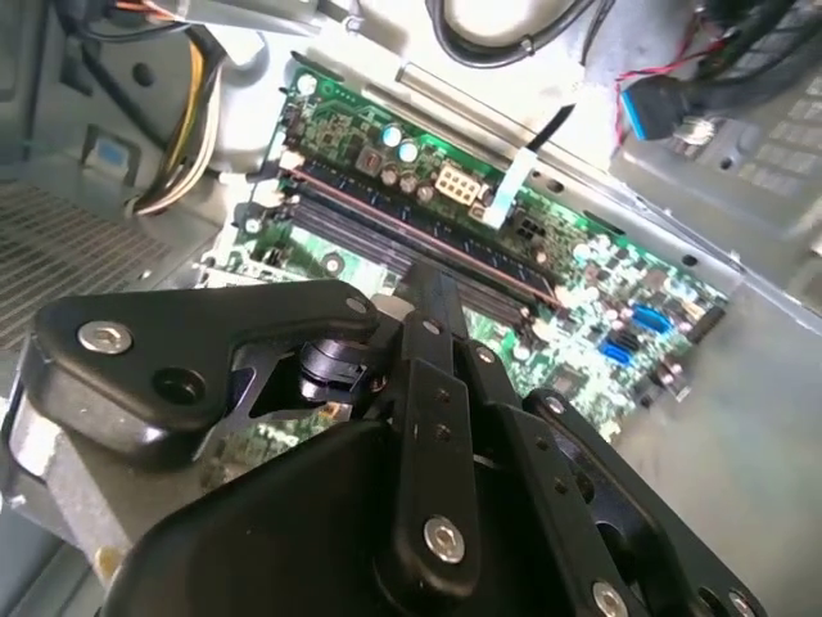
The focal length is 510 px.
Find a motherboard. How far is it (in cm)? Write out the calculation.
Pixel: (588, 318)
Opposite edges: (277, 185), (689, 387)
Size in the image = sqrt((689 - 277)^2 + (387 - 185)^2) = 459 px
Actual size ≈ 23.7 cm
Distance from the camera = focal length * actual size / size in the image = 510 * 23.7 / 459 = 26.3 cm
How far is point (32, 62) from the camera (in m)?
0.227
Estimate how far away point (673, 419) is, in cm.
27.1
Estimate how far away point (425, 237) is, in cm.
21.9
